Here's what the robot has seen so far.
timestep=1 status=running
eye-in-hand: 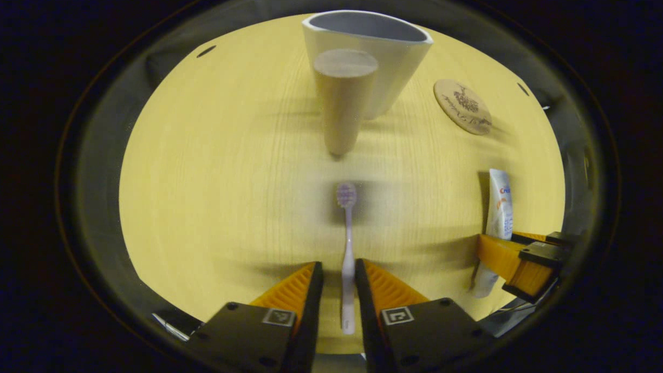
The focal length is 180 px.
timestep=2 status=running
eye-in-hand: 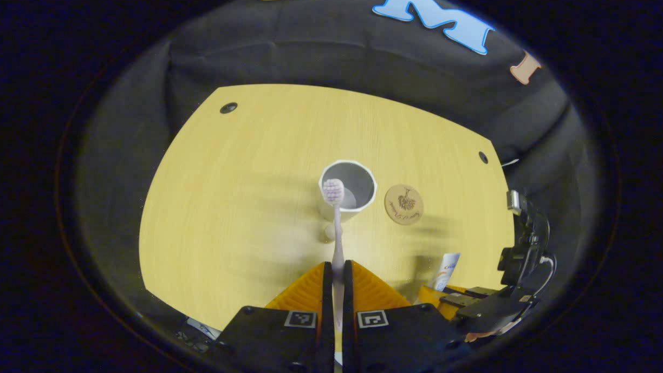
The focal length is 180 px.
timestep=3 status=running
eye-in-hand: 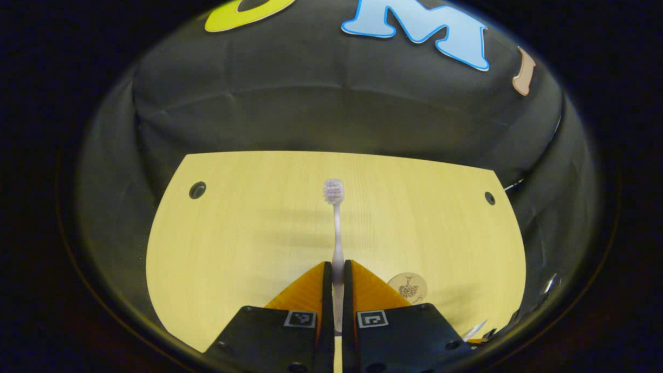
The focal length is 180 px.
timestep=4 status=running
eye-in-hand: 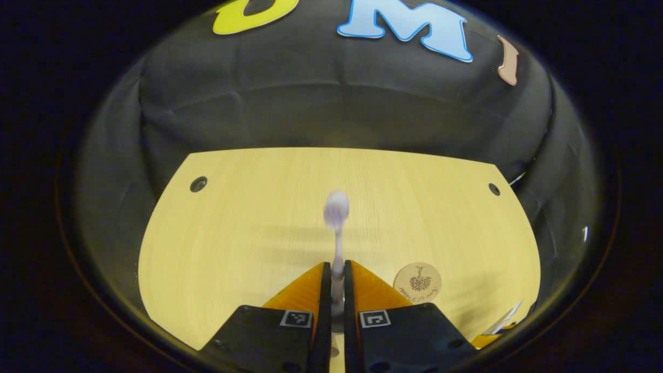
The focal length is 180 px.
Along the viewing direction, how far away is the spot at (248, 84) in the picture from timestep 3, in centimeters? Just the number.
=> 36.0
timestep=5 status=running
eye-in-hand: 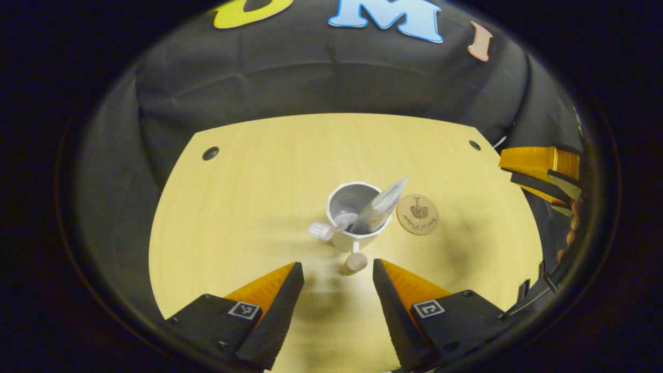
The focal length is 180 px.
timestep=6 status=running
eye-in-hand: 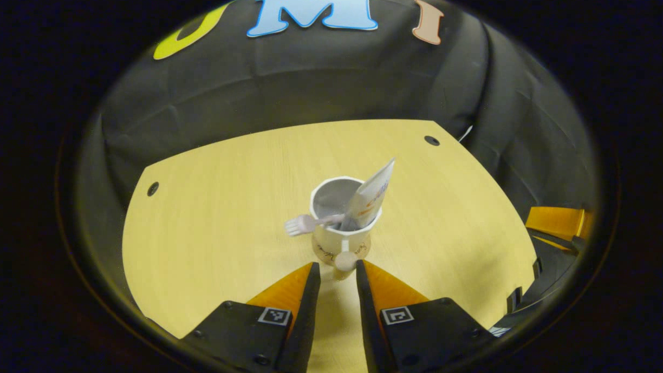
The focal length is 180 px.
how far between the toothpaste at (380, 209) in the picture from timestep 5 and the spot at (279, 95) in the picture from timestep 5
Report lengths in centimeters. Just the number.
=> 59.4
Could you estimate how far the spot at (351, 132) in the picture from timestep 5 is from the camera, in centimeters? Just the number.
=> 49.8
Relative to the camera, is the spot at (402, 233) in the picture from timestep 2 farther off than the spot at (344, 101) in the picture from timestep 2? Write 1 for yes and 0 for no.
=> 0
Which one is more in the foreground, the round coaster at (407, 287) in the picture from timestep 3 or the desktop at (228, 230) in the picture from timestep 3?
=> round coaster
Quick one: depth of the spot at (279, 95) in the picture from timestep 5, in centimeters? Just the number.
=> 52.4
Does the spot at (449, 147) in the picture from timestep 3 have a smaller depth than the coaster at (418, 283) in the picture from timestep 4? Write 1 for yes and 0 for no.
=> 0
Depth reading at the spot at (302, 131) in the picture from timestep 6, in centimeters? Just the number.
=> 51.7
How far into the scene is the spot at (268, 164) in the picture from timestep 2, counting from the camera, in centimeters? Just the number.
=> 26.4
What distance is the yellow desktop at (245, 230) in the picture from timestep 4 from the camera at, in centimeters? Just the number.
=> 30.1
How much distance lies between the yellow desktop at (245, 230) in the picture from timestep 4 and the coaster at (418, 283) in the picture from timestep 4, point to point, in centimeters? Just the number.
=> 34.8
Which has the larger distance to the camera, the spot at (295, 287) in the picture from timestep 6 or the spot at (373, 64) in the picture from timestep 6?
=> spot at (373, 64) in the picture from timestep 6
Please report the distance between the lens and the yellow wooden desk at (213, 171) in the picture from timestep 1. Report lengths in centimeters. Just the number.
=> 11.8
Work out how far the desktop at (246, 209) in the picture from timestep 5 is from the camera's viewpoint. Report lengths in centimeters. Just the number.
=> 32.7
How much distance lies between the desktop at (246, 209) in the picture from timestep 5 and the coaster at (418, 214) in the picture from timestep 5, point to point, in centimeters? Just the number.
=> 36.5
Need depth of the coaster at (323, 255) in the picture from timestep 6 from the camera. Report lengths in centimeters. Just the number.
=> 26.4
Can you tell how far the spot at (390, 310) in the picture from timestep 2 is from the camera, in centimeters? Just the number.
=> 6.0
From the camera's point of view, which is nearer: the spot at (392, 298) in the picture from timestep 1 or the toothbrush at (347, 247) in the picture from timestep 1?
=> spot at (392, 298) in the picture from timestep 1
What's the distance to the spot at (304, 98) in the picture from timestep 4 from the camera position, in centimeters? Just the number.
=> 44.2
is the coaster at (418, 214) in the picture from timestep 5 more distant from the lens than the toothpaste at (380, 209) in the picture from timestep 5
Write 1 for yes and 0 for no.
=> 1
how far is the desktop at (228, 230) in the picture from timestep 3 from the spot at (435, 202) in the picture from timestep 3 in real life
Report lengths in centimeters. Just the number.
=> 53.5
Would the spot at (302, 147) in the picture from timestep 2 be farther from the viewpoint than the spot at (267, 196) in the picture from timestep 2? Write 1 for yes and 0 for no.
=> 1
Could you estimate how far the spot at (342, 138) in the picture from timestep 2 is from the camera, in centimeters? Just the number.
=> 30.5
